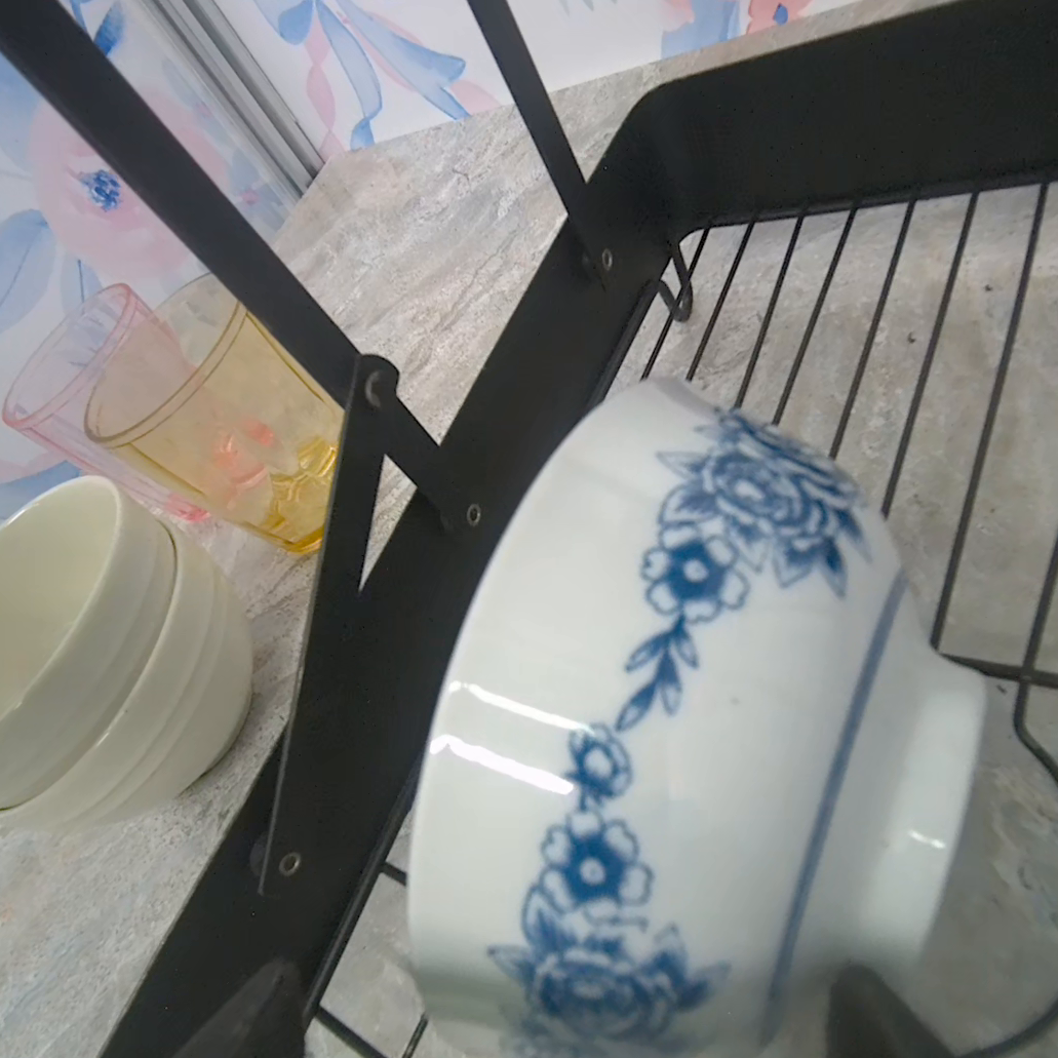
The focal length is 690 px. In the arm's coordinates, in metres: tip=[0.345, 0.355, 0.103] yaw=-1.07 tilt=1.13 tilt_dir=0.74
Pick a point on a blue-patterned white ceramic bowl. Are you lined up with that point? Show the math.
Blue-patterned white ceramic bowl: pixel (696, 778)
Going straight down, the gripper lands at: (556, 1004)
Gap right in the image: about 0.029 m
Gap up in the image: about 0.016 m
Image right, in the arm's axes = (cos(yaw), sin(yaw)) = (cos(-1.07), sin(-1.07)) = (0.480, -0.877)
Image up, in the arm's axes = (-sin(yaw), cos(yaw)) = (0.877, 0.480)
Move = gap right * image right + gap up * image up = 0.029 * (0.480, -0.877) + 0.016 * (0.877, 0.480) = (0.028, -0.018) m
Goal = tip + move = (0.345, 0.355) + (0.028, -0.018) = (0.373, 0.337) m
Length of the move = sqrt(0.028^2 + (-0.018)^2) = 0.033 m
Lined up (within 0.02 m)? 0.033 >= 0.02, so no
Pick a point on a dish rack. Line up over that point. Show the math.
Dish rack: pixel (785, 170)
Going straight down, the gripper lands at: (556, 1004)
Gap right in the image: about 0.067 m
Gap up in the image: about 0.228 m
Image right, in the arm's axes = (cos(yaw), sin(yaw)) = (cos(-1.07), sin(-1.07)) = (0.480, -0.877)
Image up, in the arm's axes = (-sin(yaw), cos(yaw)) = (0.877, 0.480)
Move = gap right * image right + gap up * image up = 0.067 * (0.480, -0.877) + 0.228 * (0.877, 0.480) = (0.232, 0.051) m
Goal = tip + move = (0.345, 0.355) + (0.232, 0.051) = (0.577, 0.406) m
Length of the move = sqrt(0.232^2 + 0.051^2) = 0.238 m
Already lined up (within 0.02 m)? 0.238 >= 0.02, so no
